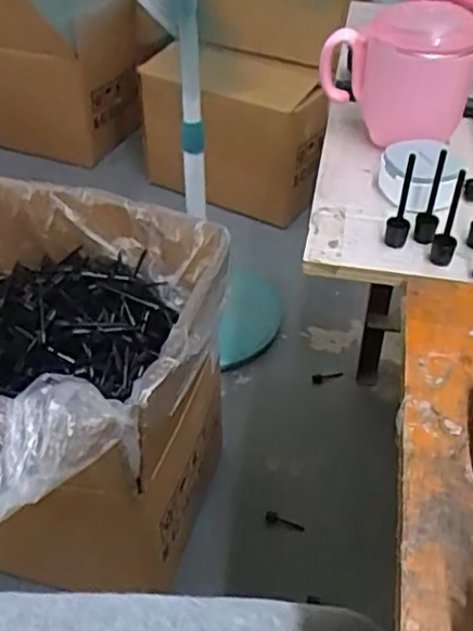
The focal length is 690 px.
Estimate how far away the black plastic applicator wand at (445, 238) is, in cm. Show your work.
Endpoints: (465, 170), (434, 265)
Real span ≈ 6.0 cm
Span in the image = √((465 - 434)² + (265 - 170)²) = 100 px
Distance from the camera = focal length × real span / span in the image = 690 × 6.0 / 100 = 41.4 cm
